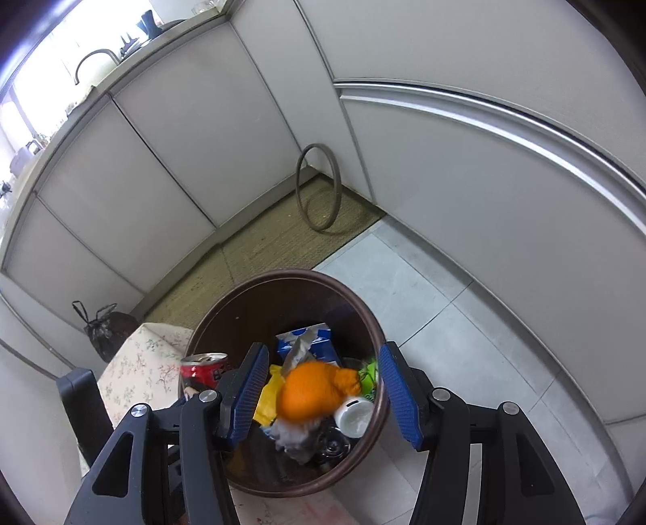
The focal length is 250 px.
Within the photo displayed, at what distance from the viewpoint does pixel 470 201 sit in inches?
11.59

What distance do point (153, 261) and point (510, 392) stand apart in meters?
1.097

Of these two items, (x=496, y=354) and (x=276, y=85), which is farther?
(x=276, y=85)

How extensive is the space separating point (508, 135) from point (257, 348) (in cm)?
28.7

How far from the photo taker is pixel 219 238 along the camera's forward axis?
85.4 cm

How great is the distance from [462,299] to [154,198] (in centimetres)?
90.6

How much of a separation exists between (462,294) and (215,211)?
2.596ft

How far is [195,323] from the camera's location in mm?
728

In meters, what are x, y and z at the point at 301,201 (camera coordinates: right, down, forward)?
(-0.086, -0.296, 0.865)

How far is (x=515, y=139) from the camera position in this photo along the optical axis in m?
0.161

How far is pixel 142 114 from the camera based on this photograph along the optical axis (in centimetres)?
43.6

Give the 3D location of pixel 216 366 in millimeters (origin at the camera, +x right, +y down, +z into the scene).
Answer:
(-100, 76, 204)

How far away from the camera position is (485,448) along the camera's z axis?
6.1cm

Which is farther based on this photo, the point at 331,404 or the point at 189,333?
the point at 189,333

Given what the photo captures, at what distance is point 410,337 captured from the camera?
48.3 cm

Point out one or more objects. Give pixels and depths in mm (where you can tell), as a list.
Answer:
- black bag (105, 327)
- white cup (355, 416): 251 mm
- blue carton (324, 351): 390 mm
- orange peel (311, 394): 252 mm

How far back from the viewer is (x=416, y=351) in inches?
18.15
